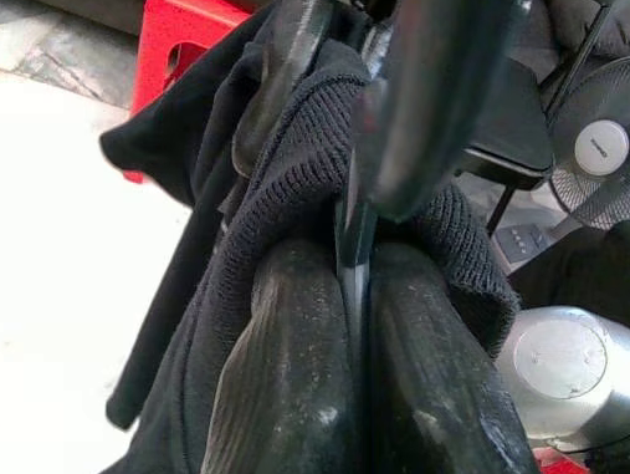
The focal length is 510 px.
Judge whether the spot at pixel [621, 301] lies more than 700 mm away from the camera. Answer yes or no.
no
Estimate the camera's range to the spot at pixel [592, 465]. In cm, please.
About 30.6 cm from the camera.
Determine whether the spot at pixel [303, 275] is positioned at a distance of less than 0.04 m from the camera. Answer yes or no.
no
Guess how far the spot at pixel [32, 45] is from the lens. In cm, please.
It's roughly 120.9 cm from the lens.
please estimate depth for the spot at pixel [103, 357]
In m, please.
Around 0.863 m.
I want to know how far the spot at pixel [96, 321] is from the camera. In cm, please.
Estimated at 89.2 cm.
